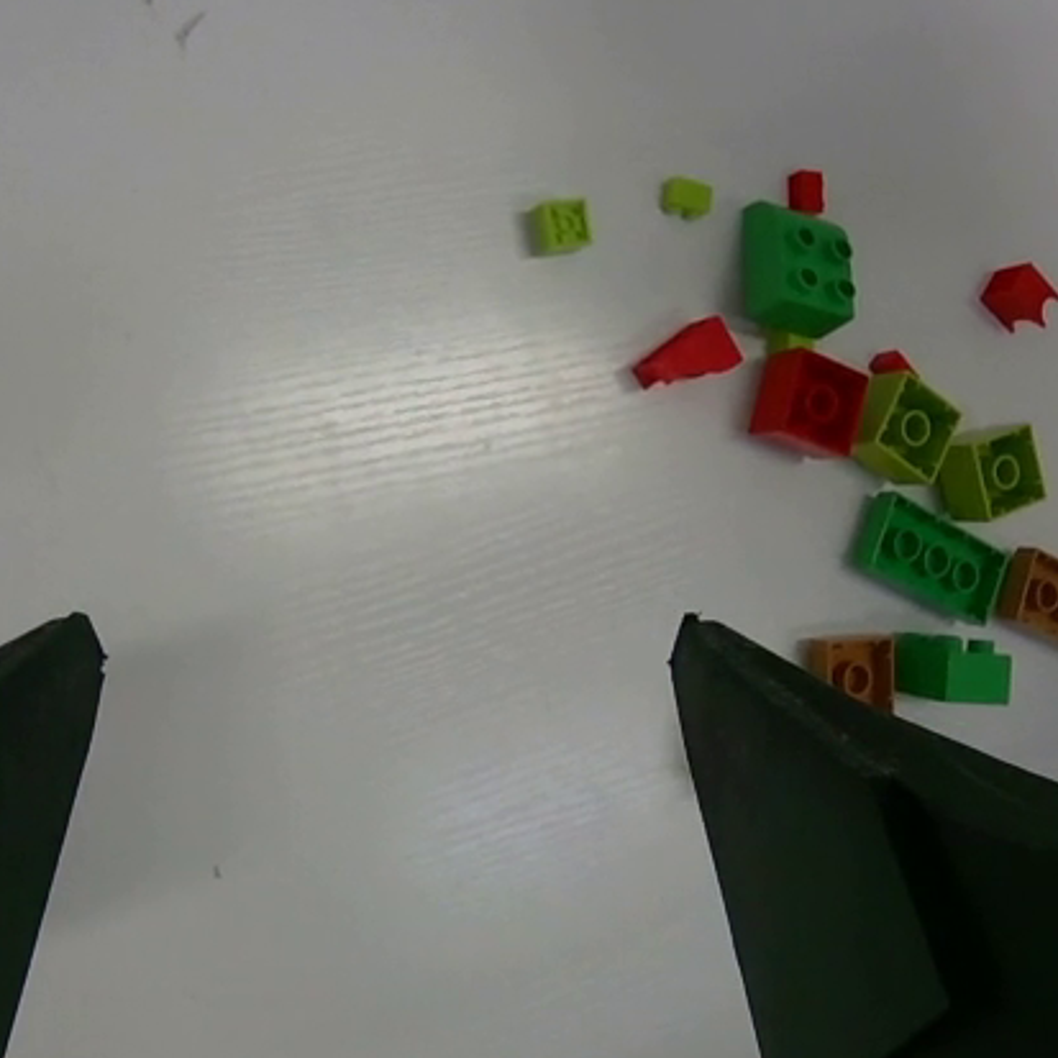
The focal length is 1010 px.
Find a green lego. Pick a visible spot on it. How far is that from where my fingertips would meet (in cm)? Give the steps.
Where the fingertips would meet: pixel (381, 644), depth ≈ 14.9 cm
Green lego: pixel (795, 254), depth ≈ 34.9 cm
Forward = object depth − fingertip depth = 34.9 − 14.9 = 20.0 cm
Right of the fingertips ≈ 13.5 cm
Down from the fingertips ≈ -11.1 cm
Distance = √(forward² + right² + down²) = √(20.0² + 13.5² + (-11.1)²) = 26.6 cm
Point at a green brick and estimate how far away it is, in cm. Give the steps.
Position in the image: (990, 467)
Edges: (942, 485), (1037, 465)
Size in the image = √((1037 − 942)² + (485 − 465)²) = 97 px
Physical size ≈ 3.9 cm
Depth = focal length × physical size ÷ size in the image = 1010 × 3.9 ÷ 97 = 40.6 cm
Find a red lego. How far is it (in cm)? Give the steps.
Position in the image: (813, 395)
Edges: (761, 388), (860, 416)
Size in the image = √((860 − 761)² + (416 − 388)²) = 103 px
Physical size ≈ 3.7 cm
Depth = focal length × physical size ÷ size in the image = 1010 × 3.7 ÷ 103 = 36.3 cm
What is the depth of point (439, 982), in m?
0.33
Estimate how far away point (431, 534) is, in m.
0.33
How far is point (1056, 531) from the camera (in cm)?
42.4
